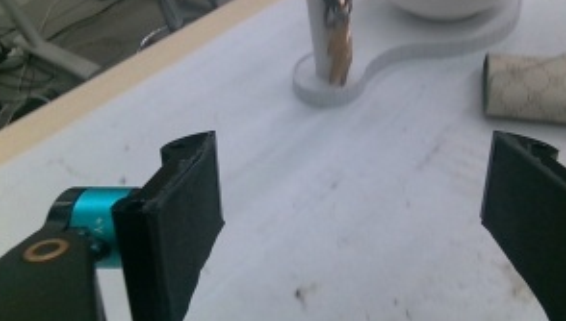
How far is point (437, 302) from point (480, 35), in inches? Best guess: 9.0 in.
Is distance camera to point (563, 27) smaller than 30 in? Yes
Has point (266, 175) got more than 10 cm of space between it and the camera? Yes
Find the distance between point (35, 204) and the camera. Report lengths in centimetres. Somewhere near 30.4 cm.
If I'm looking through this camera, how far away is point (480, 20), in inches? Point (480, 20) sits about 13.6 in away.
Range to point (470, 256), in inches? Estimated at 8.8 in.
